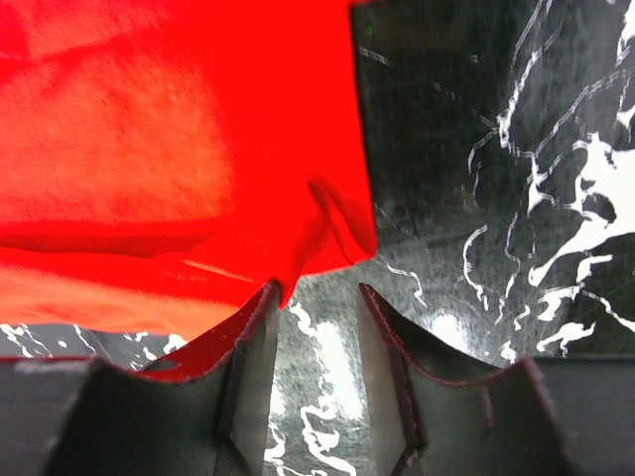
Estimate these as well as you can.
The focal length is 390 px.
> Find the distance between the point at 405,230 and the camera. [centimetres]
14.8
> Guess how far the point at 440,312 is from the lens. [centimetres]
16.7
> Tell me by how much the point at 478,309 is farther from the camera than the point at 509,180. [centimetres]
3.2
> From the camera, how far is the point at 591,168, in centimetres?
12.3
